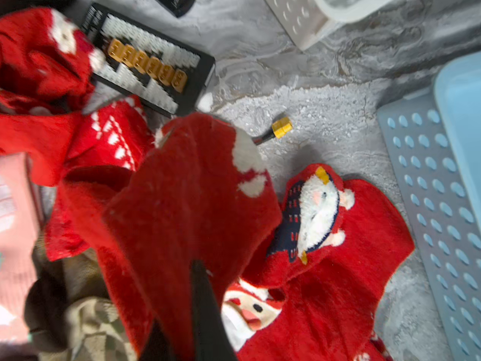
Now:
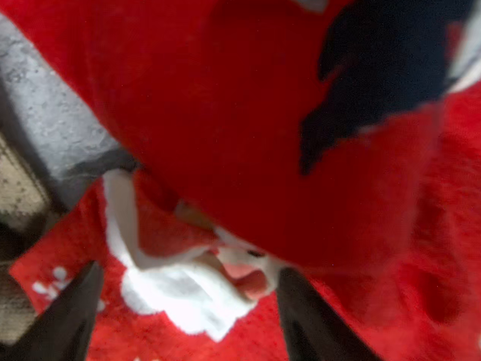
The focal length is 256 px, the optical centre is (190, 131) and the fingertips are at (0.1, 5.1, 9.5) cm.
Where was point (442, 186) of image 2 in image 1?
[332, 285]
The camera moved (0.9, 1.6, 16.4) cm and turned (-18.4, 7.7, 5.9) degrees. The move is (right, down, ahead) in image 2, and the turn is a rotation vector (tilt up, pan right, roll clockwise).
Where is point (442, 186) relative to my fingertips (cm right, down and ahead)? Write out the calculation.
Match in image 1: (332, 285)
Lens distortion: small
Without the rotation = (332, 285) rotated by (18.4, -7.7, -5.9) degrees = (286, 172)
Disparity in x = 286 - 442 = -156 px
Pixels from centre = 286 - 190 = 96 px
Depth = (focal length * move right - pixels from centre * move ahead) / disparity = (256 * 0.9 - 96 * 16.4) / (-156) = (230.4 - 1574.4) / (-156) = -1344 / (-156) = 8.6 cm
Right of the camera ~ 8.5 cm
Down from the camera ~ 1.7 cm
From the fingertips = (right, down, depth) - fingertips = (8.5, 1.7, 8.6) - (0.1, 5.1, 9.5) = (8.4, -3.4, -0.9) cm
Would the fingertips close on that exact spot? no
